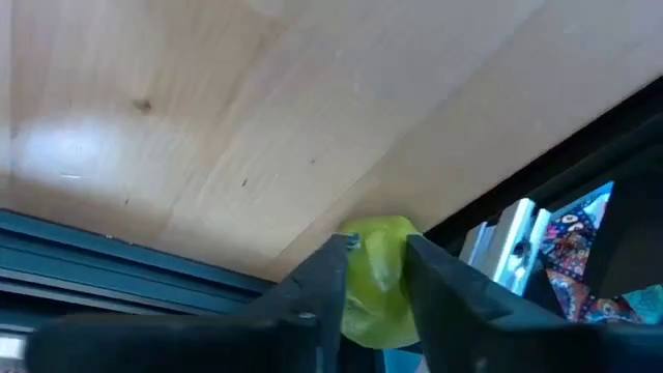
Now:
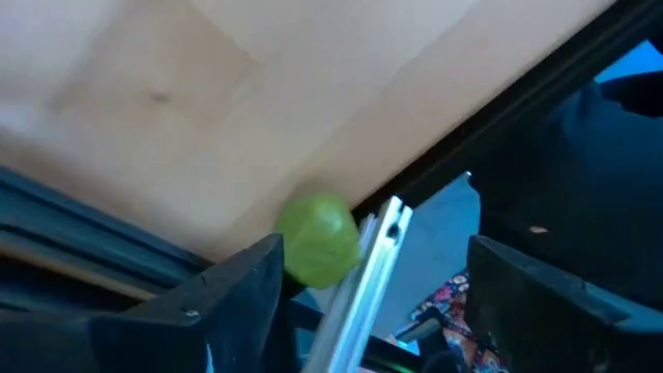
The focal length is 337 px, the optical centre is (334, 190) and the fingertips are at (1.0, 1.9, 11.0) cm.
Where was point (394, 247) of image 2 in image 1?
[521, 268]
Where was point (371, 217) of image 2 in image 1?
[483, 225]
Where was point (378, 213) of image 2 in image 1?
[497, 220]
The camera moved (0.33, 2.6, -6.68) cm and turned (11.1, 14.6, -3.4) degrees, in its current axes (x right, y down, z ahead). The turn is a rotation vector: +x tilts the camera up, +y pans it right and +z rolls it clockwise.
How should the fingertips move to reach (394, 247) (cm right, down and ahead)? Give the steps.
In image 1: (521, 268)
Lens distortion: small
Corrected for the turn = (521, 268) rotated by (-11.1, -14.6, 3.4) degrees = (422, 338)
Disparity in y = 338 - 247 = 91 px
Pixels from centre = 338 - 190 = 148 px
Depth = (focal length * move down - pixels from centre * move ahead) / disparity = (337 * 2.6 - 148 * (-6.68)) / 91 = (876.2 - (-988.64)) / 91 = 1864.84 / 91 = 20.5 cm
Right of the camera = (x - centre x) * depth / focal length = (394 - 334) * 20.5 / 337 = 3.6 cm
Down from the camera = (y - centre y) * depth / focal length = (247 - 190) * 20.5 / 337 = 3.5 cm
Offset = (right, down, depth) - fingertips = (3.6, 3.5, 20.5) - (1.0, 1.9, 11.0) = (2.6, 1.6, 9.5) cm
Between the fingers? no
